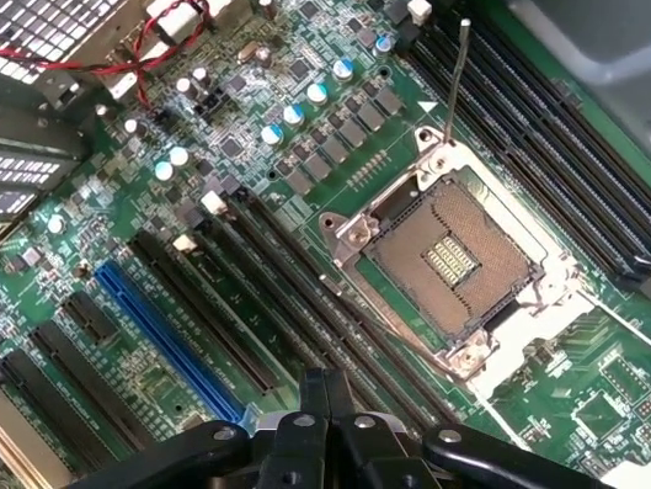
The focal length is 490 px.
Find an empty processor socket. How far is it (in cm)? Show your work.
Position in the image: (451, 269)
Endpoints: (406, 210), (499, 309)
Size in pixels = √((499 − 406)² + (309 − 210)²) = 136 px
Actual size ≈ 5.9 cm
Distance from the camera = focal length × actual size / size in pixels = 490 × 5.9 / 136 = 21.3 cm
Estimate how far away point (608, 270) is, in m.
0.202
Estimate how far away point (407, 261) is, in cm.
21.0
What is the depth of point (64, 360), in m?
0.213
